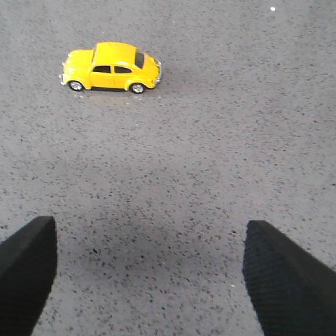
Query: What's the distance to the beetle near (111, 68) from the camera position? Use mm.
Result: The beetle near (111, 68) is at a depth of 357 mm.
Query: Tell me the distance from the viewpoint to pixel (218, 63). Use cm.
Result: Along the camera's viewing axis, pixel (218, 63) is 40.4 cm out.
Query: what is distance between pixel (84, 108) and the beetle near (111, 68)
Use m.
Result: Taking depth into account, pixel (84, 108) and the beetle near (111, 68) are 0.052 m apart.
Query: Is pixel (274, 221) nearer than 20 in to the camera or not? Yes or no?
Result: yes
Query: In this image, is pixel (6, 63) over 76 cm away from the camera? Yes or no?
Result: no
